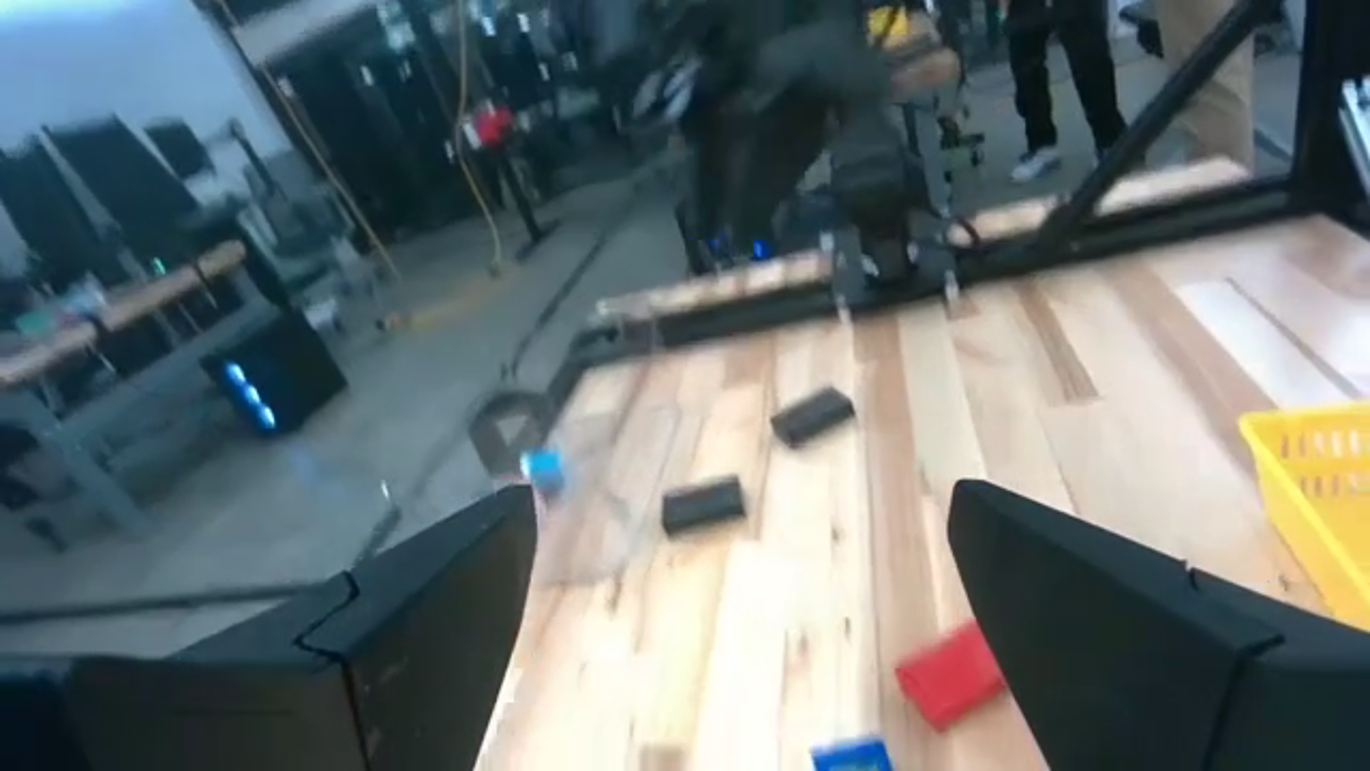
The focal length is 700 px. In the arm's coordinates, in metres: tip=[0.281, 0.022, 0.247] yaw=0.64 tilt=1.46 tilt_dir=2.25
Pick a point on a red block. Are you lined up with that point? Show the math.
Red block: pixel (949, 673)
Going straight down, the gripper lands: below the picture
Gap right in the picture: about 0.048 m
Gap up in the picture: about 0.153 m
Picture right, in the arm's axes = (cos(yaw), sin(yaw)) = (cos(0.64), sin(0.64)) = (0.802, 0.597)
Picture up, in the arm's axes = (-sin(yaw), cos(yaw)) = (-0.597, 0.802)
Move = gap right * picture right + gap up * picture up = 0.048 * (0.802, 0.597) + 0.153 * (-0.597, 0.802) = (-0.053, 0.151) m
Target = tip + move = (0.281, 0.022) + (-0.053, 0.151) = (0.228, 0.173) m
Distance to move = sqrt((-0.053)^2 + 0.151^2) = 0.160 m
Lined up (within 0.02 m)? 0.160 >= 0.02, so no
